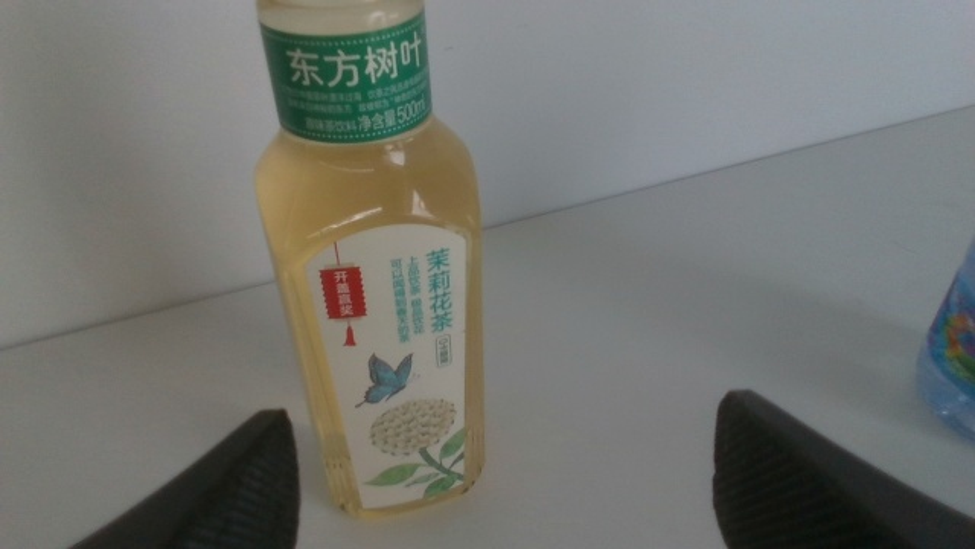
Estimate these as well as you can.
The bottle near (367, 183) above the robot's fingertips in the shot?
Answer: Yes
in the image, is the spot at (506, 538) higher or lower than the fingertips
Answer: Lower
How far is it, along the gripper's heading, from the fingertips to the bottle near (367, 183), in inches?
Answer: ~2.8 inches
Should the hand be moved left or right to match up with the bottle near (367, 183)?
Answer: Left
